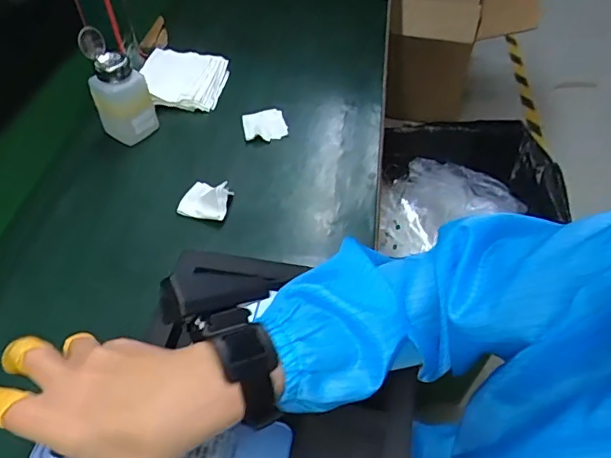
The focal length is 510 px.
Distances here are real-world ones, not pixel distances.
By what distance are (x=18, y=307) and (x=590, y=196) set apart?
1.79m

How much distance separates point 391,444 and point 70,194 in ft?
1.46

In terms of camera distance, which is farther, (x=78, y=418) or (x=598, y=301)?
(x=78, y=418)

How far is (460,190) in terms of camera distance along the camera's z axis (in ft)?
2.80

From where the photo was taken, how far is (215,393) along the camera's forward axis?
299 mm

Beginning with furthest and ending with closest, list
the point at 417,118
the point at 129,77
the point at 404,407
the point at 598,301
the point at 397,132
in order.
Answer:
the point at 417,118 > the point at 397,132 > the point at 129,77 > the point at 404,407 > the point at 598,301

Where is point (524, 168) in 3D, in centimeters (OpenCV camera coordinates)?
(33.8, -9.3, 79.2)

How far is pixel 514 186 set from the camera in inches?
31.57

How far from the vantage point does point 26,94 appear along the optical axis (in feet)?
3.12

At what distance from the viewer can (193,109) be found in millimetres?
669

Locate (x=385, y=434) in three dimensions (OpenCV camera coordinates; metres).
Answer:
(0.057, 0.147, 0.368)

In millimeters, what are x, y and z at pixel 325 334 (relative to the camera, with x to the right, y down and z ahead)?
(13, 67, 328)

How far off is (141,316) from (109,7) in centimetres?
38.1

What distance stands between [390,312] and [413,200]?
540 mm

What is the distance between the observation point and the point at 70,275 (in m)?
0.50

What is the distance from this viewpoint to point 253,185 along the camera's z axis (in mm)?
583

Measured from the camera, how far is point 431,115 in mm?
1695

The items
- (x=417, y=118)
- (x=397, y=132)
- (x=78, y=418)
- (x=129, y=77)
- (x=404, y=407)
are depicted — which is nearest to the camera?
(x=78, y=418)

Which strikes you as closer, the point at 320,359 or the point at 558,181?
the point at 320,359

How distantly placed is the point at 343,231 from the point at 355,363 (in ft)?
0.75

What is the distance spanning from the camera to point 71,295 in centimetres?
49.2

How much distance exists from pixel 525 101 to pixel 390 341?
5.153 feet
